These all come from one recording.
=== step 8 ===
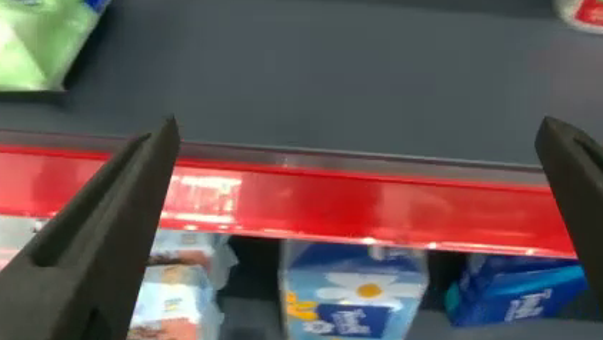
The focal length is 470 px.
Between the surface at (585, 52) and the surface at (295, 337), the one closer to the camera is the surface at (585, 52).
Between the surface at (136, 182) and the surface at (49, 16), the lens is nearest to the surface at (136, 182).
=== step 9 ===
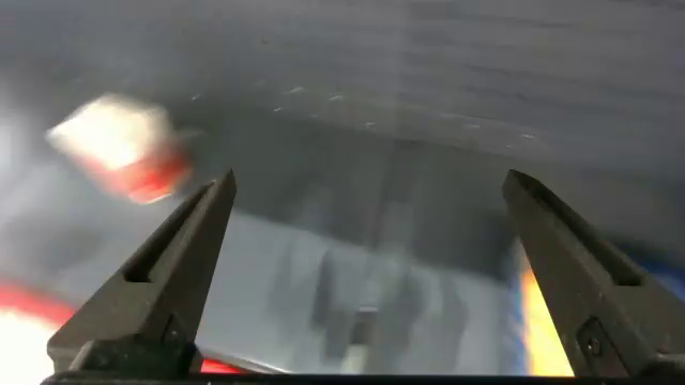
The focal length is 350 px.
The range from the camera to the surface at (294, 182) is 40.1 centimetres.
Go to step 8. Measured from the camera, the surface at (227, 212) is 25.3 centimetres away.
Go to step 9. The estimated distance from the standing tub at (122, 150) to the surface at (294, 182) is 17.1 centimetres.
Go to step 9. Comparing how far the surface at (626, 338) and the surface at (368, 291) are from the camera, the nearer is the surface at (626, 338).
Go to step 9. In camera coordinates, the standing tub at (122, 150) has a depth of 33.0 centimetres.
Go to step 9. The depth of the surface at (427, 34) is 33.5 centimetres.
